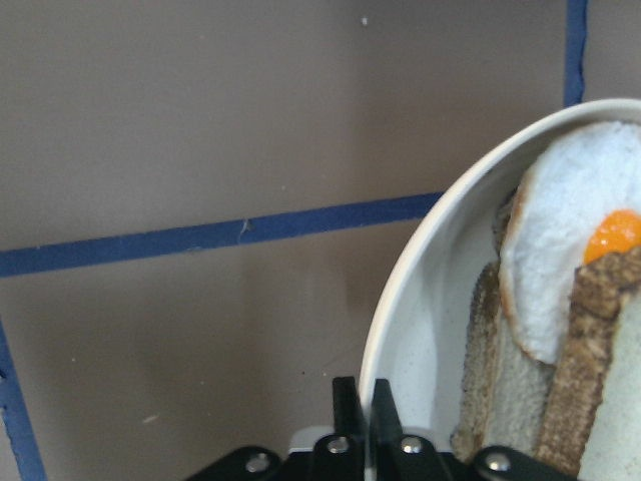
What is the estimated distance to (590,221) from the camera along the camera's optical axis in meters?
0.172

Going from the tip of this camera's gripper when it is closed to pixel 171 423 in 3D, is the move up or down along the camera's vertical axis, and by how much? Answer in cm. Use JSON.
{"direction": "down", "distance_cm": 1.9}

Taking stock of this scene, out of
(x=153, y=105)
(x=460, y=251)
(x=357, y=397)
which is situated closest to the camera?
(x=357, y=397)

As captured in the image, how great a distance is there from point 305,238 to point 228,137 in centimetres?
4.9

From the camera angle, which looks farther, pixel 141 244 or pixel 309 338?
pixel 309 338

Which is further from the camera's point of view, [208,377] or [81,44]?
[208,377]

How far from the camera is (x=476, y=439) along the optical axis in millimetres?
193

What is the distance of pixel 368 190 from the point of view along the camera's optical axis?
18.5 cm

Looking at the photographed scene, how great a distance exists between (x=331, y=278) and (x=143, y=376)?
0.086 meters

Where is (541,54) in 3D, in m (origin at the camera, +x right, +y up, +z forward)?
(0.086, 0.074, 0.183)

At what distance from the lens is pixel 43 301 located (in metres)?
0.176

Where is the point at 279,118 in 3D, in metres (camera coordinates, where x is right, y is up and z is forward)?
(-0.016, 0.046, 0.173)

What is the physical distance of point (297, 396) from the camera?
20.3cm

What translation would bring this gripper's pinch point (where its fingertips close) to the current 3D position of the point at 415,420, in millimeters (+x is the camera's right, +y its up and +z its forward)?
(26, -16, 32)

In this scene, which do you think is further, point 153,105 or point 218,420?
point 218,420

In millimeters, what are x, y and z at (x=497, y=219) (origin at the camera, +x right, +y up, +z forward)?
(69, 9, 184)

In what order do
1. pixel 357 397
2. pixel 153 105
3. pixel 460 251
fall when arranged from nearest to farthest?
pixel 357 397 → pixel 153 105 → pixel 460 251

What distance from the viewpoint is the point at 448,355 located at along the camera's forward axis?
19.4 cm

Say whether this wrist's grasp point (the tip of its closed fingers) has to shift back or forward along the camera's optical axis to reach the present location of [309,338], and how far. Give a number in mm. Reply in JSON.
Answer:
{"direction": "forward", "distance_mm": 37}

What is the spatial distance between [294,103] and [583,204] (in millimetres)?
113

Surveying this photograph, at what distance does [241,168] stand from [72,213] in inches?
2.51

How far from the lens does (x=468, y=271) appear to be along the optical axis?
0.190 m

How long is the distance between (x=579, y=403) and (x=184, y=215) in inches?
6.62

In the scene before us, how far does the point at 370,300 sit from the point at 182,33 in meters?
0.124

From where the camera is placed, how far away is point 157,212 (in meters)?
0.175

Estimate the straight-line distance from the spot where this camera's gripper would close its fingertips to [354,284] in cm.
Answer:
5.2

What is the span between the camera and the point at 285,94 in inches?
6.76
